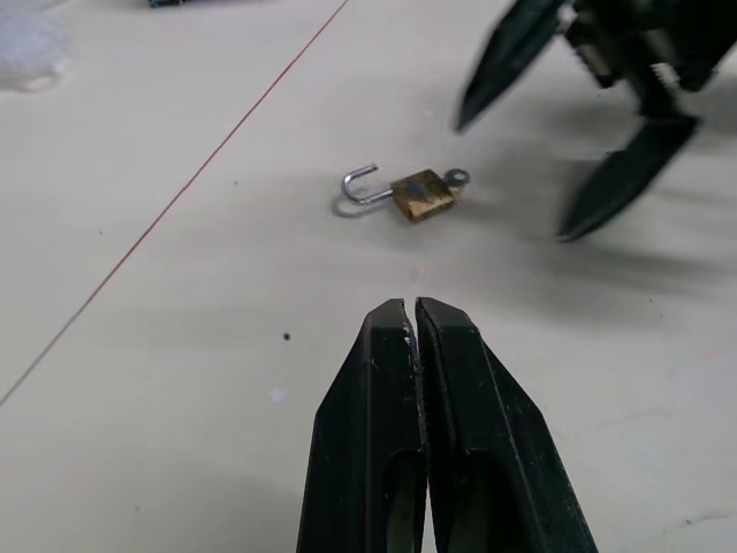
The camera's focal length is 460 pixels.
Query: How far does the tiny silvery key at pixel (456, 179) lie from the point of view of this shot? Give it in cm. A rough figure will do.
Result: 23cm
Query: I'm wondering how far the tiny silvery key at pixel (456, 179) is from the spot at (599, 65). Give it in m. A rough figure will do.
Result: 0.08m
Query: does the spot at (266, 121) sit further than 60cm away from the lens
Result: no
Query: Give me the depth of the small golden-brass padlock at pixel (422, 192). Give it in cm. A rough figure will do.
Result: 22cm
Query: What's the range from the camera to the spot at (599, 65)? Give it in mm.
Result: 194mm
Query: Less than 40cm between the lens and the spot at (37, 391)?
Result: yes
